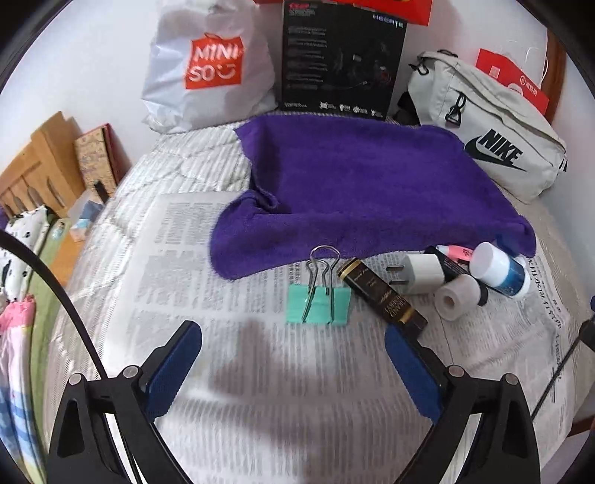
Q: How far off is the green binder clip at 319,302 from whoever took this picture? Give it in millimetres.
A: 146 millimetres.
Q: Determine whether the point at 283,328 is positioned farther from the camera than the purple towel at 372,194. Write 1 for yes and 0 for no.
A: 0
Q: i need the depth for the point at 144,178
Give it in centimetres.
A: 25.0 centimetres.
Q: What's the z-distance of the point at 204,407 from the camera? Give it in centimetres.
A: 11.1 centimetres.
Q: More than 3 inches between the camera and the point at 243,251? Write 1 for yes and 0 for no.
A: 1
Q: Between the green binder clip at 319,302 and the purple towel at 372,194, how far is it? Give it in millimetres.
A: 141 millimetres.
